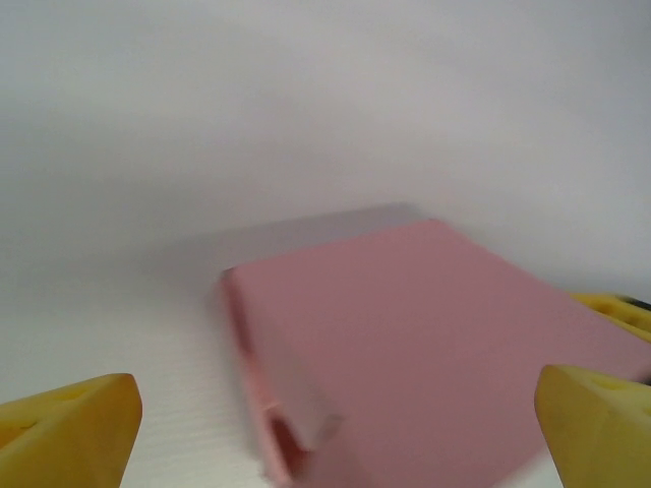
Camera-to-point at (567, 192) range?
16.7 inches

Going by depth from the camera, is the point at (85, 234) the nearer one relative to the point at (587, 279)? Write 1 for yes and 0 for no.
1

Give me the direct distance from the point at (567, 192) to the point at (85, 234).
17.5 inches

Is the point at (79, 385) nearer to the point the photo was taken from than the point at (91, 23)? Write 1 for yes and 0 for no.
1

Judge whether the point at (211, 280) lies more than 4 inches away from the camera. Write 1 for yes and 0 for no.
1

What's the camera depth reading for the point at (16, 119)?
8.1 inches

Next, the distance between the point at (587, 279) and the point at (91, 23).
18.7 inches

